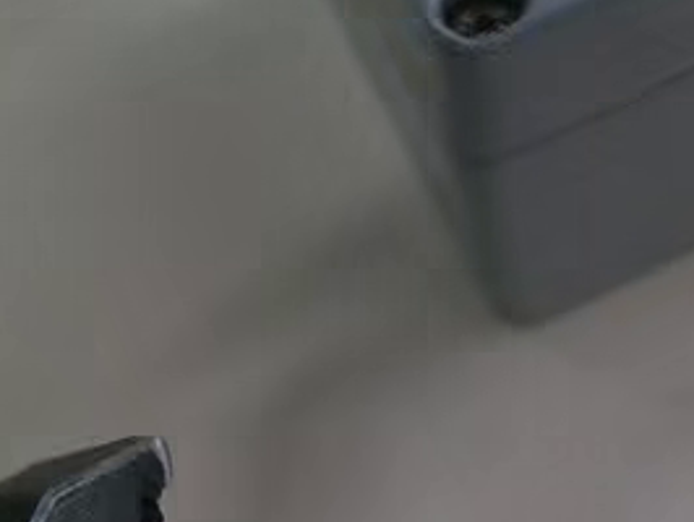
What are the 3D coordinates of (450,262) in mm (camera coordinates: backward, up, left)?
(-138, 0, -14)

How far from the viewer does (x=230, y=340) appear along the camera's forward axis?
0.450 feet

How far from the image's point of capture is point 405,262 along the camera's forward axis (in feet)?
0.455

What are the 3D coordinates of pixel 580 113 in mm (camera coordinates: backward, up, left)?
(-93, 13, -21)

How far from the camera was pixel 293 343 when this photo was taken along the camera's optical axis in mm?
136

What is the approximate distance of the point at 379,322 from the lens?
135mm

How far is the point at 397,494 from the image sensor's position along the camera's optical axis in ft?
0.404

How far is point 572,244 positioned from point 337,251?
0.121 ft

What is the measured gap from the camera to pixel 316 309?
0.138 m

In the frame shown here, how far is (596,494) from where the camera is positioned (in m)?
0.117

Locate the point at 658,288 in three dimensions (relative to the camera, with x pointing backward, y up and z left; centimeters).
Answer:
(-12.9, -0.4, -4.0)

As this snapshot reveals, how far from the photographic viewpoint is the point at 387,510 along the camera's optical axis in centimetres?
12.2

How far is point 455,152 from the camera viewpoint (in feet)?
0.315
